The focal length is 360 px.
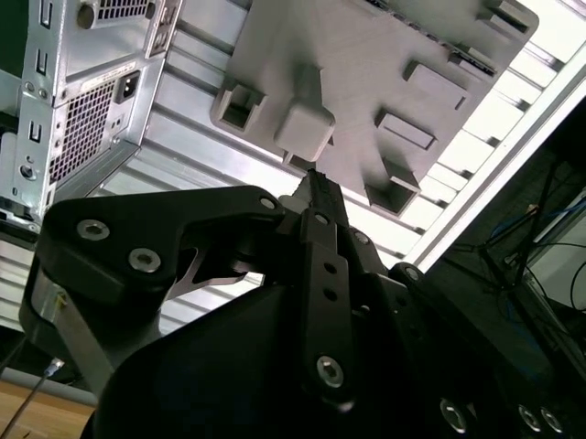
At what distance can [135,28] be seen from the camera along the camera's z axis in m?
0.23

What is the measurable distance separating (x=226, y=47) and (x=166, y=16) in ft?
0.19

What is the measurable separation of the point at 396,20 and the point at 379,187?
6.13 inches

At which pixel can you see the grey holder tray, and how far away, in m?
(366, 65), 0.314 m

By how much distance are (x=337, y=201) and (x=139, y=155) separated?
29.2 centimetres

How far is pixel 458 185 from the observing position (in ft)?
1.24

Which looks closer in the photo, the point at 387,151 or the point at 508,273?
the point at 387,151

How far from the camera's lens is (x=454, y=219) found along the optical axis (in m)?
0.40

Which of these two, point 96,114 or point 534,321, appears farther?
point 534,321

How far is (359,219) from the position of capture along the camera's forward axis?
407 millimetres

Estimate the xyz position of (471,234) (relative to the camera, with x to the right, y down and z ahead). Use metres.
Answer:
(0.678, 0.066, 1.364)

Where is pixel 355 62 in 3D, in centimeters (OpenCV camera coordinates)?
(5.5, -13.4, 31.3)

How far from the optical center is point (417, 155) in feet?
1.17

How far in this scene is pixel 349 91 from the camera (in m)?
0.33

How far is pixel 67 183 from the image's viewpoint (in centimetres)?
26.6

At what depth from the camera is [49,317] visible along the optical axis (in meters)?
0.08

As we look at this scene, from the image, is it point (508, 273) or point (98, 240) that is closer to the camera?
point (98, 240)

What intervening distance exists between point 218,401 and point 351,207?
1.154 feet
